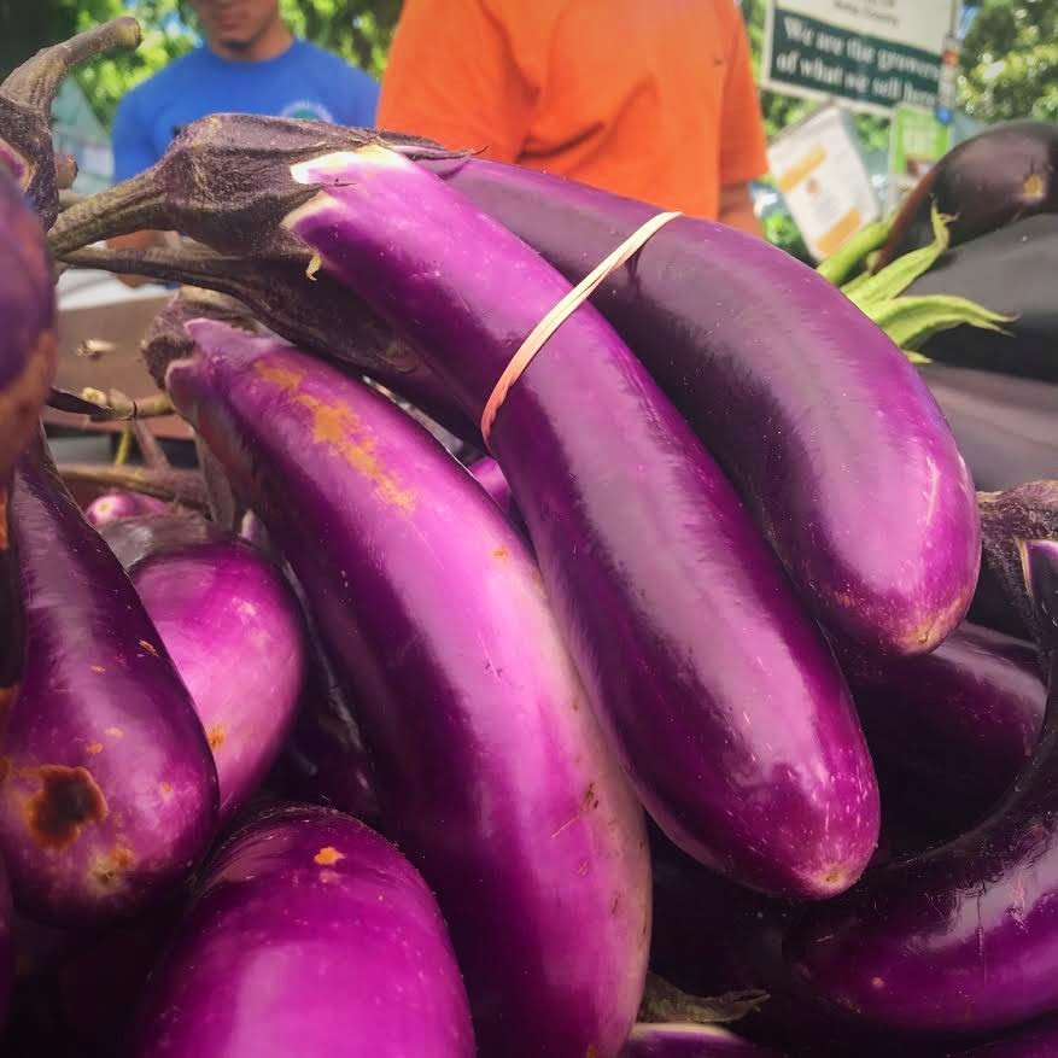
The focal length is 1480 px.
**Find the depth of the point at (307, 294). Answer in cm.**
About 36.1 cm

**Tell me the distance from the viewpoint to the dark purple eggplant seen at (703, 354). Answer in cm.**
About 33.0 cm

**Please report the distance between the lens and the point at (339, 538). Answer in cm.**
About 32.8 cm

**how far apart the rubber band seen at (563, 314) and the dark purple eggplant seen at (703, 354)
Answer in cm.**
About 3.2 cm

**What's the 3D distance the point at (307, 294) to the point at (339, 538)? Answer in cm.**
About 6.9 cm

